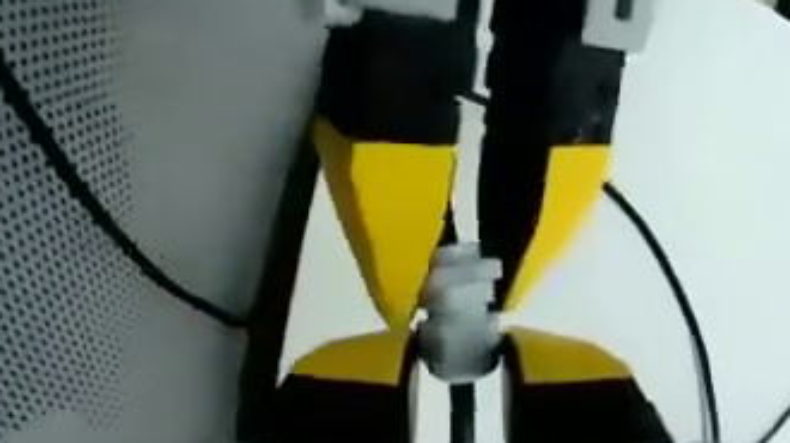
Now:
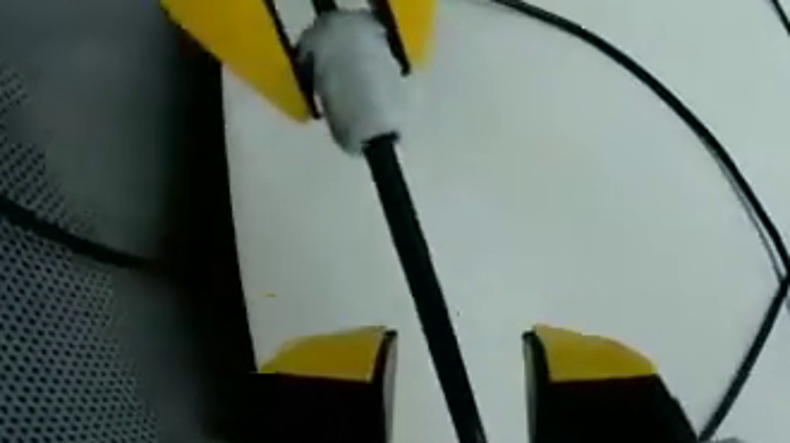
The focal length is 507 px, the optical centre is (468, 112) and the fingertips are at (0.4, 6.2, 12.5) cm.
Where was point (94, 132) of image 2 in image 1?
[194, 175]
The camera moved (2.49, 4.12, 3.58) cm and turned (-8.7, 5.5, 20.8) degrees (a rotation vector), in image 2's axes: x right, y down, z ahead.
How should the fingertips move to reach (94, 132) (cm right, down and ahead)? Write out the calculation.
Same point in image 1: (194, 175)
Lens distortion: too large to triangulate
Depth: about 18.3 cm
Right of the camera: about -16.8 cm
Down from the camera: about 0.9 cm
From the fingertips = (right, down, depth) - fingertips = (-16.8, 0.9, 18.3) - (0.4, 6.2, 12.5) = (-17.2, -5.3, 5.8) cm
Is that point where the fingertips would close? no
